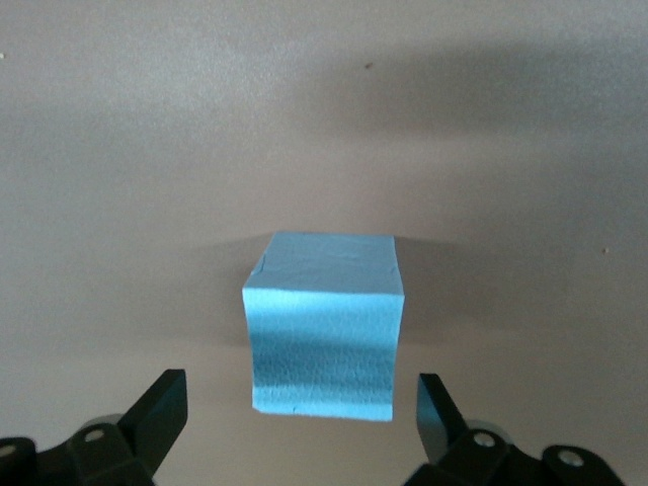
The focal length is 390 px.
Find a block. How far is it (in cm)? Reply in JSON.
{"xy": [324, 339], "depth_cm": 14.1}
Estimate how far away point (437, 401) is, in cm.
12.8
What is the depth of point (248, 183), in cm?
18.6
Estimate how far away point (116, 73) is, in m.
0.173
